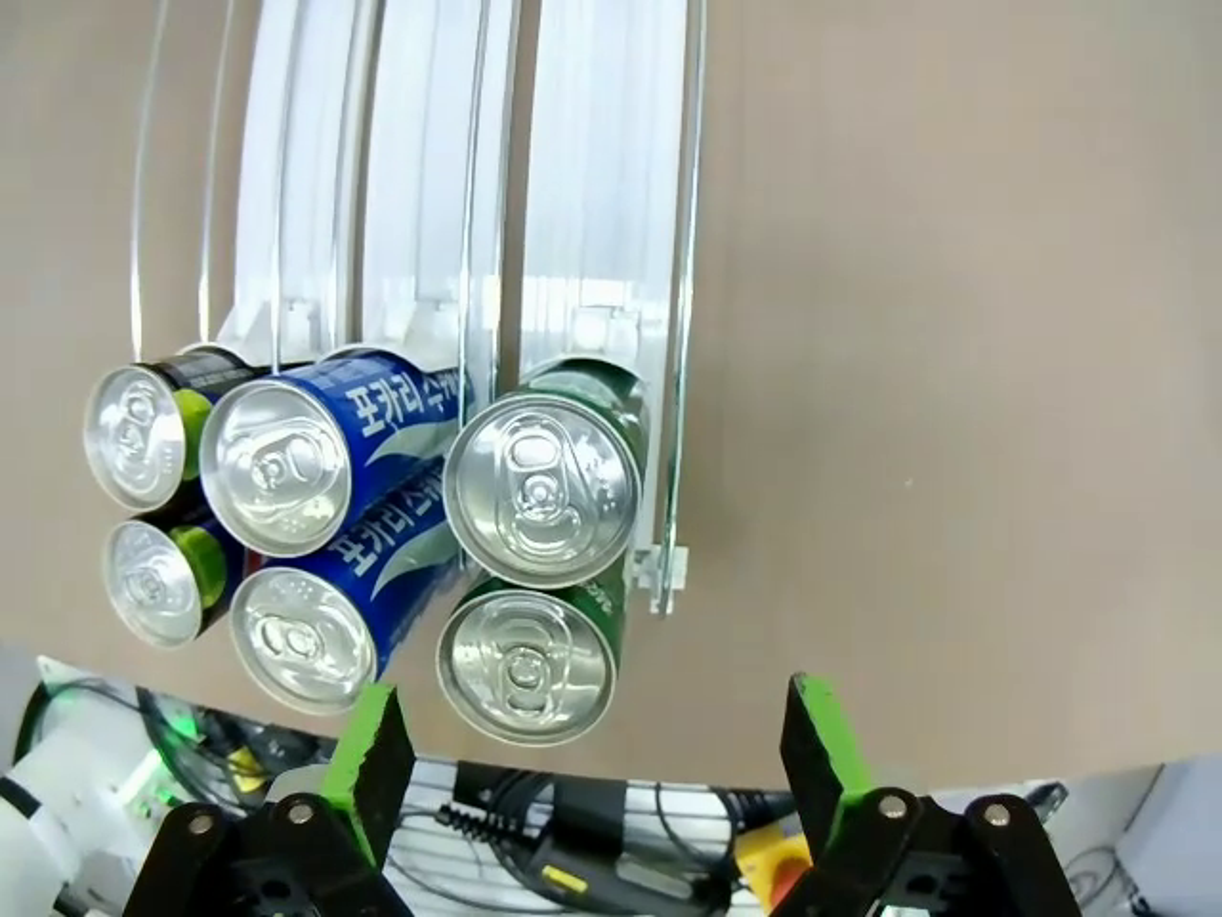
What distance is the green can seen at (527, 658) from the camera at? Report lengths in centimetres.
I'd estimate 18.5 centimetres.

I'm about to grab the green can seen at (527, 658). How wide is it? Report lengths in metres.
Something like 0.053 metres.

